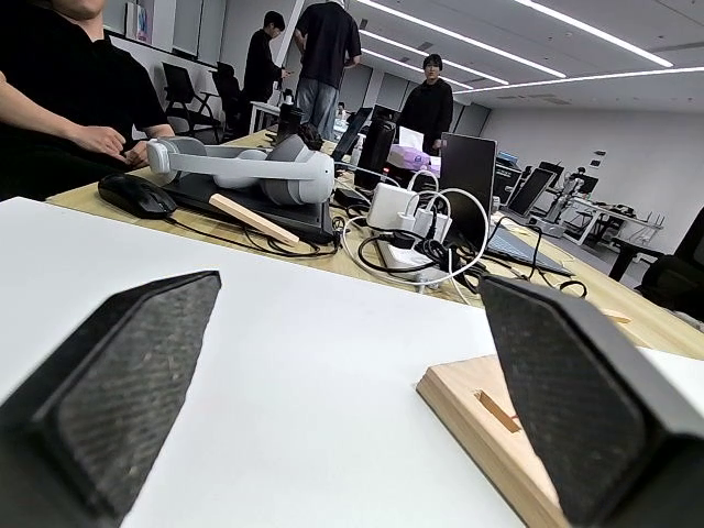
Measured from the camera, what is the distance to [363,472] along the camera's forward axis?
214 millimetres

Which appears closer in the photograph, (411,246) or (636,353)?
(636,353)

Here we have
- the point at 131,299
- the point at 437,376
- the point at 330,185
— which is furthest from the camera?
the point at 330,185

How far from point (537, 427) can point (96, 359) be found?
8.3 cm

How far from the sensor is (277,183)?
540 mm

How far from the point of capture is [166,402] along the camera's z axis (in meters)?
0.070

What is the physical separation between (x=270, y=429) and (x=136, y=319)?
18.8cm

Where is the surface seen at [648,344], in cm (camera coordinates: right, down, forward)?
(52.3, 12.4, 58.6)

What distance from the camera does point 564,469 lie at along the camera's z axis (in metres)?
0.061

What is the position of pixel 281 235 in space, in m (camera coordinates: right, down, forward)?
(-0.105, -0.058, 0.495)

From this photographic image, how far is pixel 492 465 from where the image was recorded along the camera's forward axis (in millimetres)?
228

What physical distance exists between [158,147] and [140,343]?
548 millimetres

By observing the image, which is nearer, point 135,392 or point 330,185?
point 135,392

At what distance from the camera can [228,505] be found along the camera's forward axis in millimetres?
175

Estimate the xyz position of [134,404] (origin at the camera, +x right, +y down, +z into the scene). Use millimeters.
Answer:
(-39, 24, 61)

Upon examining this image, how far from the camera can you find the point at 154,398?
6.6cm

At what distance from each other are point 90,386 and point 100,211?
0.487 meters

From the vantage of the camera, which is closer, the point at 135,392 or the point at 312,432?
the point at 135,392

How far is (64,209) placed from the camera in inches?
16.04

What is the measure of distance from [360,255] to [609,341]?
0.476 metres

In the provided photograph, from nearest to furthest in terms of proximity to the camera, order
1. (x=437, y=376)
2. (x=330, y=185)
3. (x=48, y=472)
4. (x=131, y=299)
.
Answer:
(x=48, y=472) < (x=131, y=299) < (x=437, y=376) < (x=330, y=185)

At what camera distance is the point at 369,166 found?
1.082 meters

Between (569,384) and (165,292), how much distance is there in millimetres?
81
